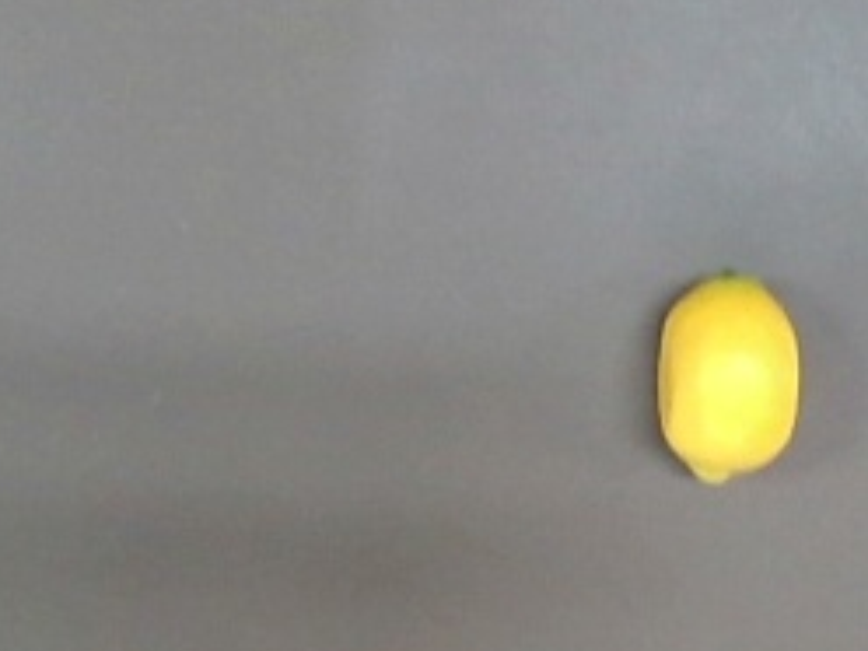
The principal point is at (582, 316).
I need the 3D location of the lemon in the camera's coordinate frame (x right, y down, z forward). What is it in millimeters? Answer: [60, 9, 573]
